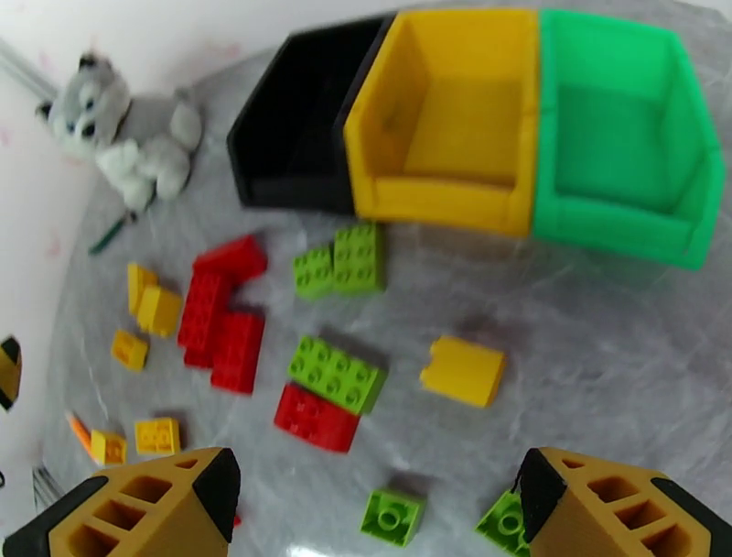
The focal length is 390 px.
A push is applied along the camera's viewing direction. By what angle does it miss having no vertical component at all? 59 degrees.
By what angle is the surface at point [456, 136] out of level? 1 degree.
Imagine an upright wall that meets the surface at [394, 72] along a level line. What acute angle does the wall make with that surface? 1 degree.
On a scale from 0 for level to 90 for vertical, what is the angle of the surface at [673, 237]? 43 degrees.
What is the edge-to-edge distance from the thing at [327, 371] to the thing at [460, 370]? 3.2 cm.
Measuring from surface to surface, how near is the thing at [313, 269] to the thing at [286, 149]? 2.6 cm.
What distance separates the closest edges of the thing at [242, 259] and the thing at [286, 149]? 2.7 cm.
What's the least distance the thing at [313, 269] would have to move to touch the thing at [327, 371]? 3.5 cm.
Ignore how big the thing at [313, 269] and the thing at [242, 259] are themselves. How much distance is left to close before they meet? 3.9 cm.
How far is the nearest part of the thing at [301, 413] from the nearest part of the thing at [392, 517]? 3.8 cm.
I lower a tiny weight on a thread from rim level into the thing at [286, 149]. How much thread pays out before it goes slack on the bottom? 7.6 cm.
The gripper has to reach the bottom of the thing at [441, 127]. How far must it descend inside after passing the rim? 7.6 cm.
